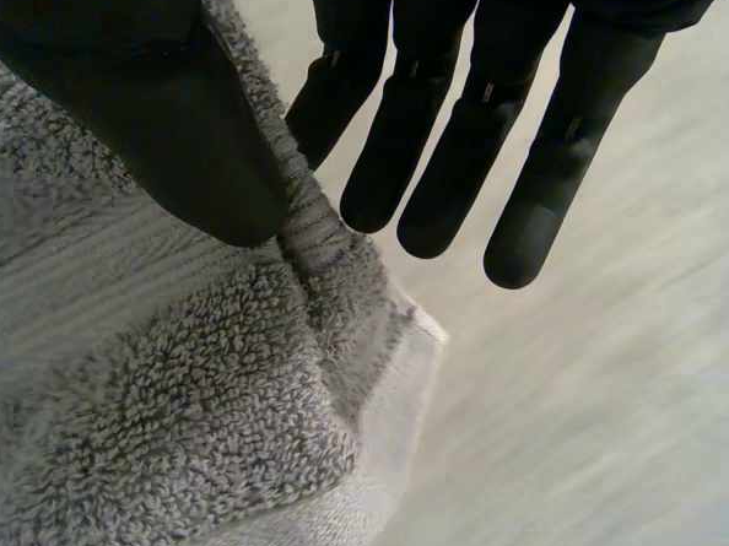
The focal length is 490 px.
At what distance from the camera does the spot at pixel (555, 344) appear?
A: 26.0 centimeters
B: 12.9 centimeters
A: 26.0 centimeters
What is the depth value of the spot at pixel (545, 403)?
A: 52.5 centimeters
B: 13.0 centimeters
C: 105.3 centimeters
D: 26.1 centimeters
D: 26.1 centimeters
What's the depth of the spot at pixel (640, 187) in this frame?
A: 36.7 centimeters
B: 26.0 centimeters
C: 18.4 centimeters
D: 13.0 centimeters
B: 26.0 centimeters
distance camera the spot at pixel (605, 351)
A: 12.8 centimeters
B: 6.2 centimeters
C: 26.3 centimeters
C: 26.3 centimeters
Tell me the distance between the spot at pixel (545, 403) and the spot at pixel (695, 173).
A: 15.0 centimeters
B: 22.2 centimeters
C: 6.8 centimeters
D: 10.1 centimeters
A: 15.0 centimeters
